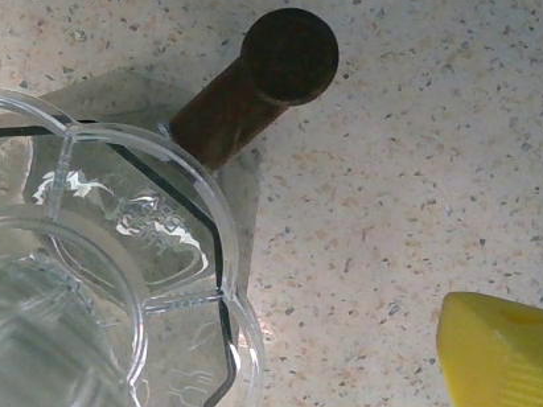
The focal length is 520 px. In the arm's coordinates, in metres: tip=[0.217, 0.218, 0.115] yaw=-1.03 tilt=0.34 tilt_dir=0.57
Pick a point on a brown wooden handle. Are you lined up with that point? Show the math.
Brown wooden handle: at (287, 64)
Where the gripper would land: (242, 295)
Gap right in the image ~ 0.009 m
Gap up in the image ~ 0.046 m
Image right, in the arm's axes = (cos(yaw), sin(yaw)) = (cos(-1.03), sin(-1.03)) = (0.515, -0.857)
Image up, in the arm's axes = (-sin(yaw), cos(yaw)) = (0.857, 0.515)
Move = gap right * image right + gap up * image up = 0.009 * (0.515, -0.857) + 0.046 * (0.857, 0.515) = (0.044, 0.016) m
Target = tip + move = (0.217, 0.218) + (0.044, 0.016) = (0.261, 0.234) m
Length of the move = sqrt(0.044**2 + 0.016**2) = 0.047 m
Lined up (within 0.02 m)? 0.047 >= 0.02, so no
